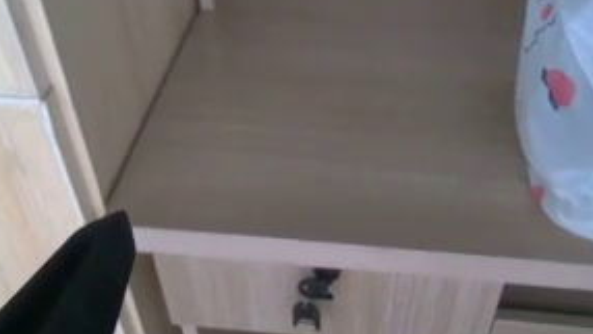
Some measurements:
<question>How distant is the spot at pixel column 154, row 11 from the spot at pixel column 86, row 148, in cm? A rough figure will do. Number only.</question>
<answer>17</answer>
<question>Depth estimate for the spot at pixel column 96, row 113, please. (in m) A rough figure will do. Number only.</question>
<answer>0.52</answer>
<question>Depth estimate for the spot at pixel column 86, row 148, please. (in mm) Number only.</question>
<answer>505</answer>
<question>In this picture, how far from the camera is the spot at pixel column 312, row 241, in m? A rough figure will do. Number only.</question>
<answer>0.51</answer>
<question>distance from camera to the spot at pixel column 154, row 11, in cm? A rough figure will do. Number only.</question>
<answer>63</answer>
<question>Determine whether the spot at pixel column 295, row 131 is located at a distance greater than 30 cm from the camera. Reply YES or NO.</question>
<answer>YES</answer>
